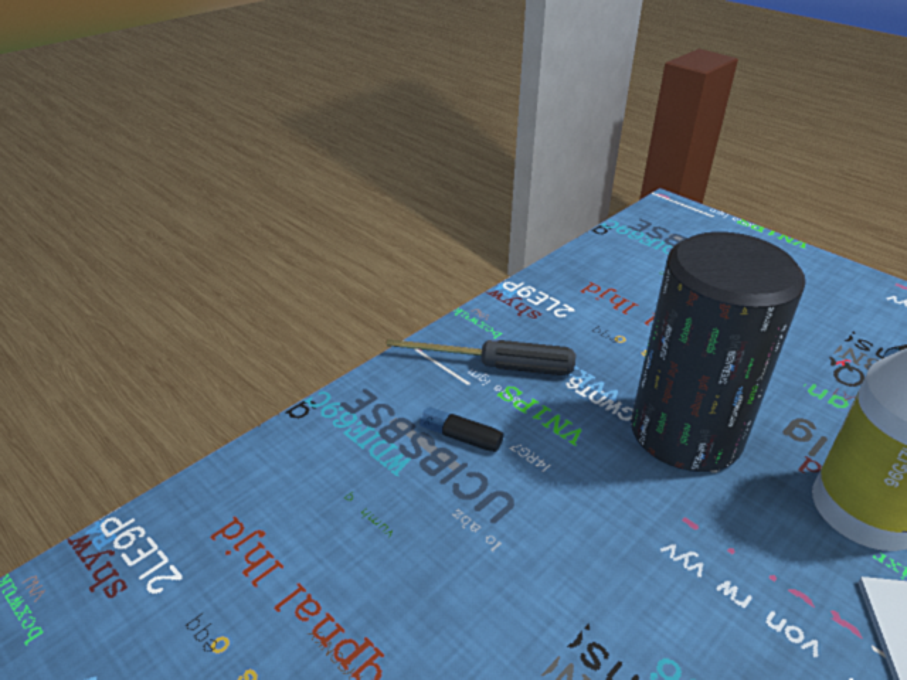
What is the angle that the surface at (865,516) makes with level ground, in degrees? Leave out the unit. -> 90
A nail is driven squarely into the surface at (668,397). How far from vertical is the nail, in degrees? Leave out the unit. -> 90
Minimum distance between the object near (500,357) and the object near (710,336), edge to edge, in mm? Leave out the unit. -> 46
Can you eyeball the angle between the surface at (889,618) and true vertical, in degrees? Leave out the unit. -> 90
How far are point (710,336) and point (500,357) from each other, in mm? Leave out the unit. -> 151
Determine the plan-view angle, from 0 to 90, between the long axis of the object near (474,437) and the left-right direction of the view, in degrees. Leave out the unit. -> 25
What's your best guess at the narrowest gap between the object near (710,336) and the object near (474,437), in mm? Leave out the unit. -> 77
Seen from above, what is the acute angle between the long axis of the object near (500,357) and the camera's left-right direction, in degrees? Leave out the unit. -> 9
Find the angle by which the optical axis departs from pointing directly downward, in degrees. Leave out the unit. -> 52
